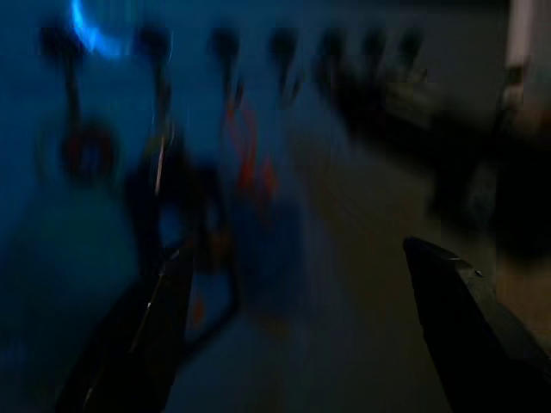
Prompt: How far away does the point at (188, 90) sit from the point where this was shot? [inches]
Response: It's roughly 7.9 in from the lens.

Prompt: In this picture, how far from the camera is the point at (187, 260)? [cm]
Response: I'd estimate 10.0 cm.

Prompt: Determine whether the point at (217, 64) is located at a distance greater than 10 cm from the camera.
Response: Yes

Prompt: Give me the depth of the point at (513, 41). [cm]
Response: Looks like 37.9 cm.

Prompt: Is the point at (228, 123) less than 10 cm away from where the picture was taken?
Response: No

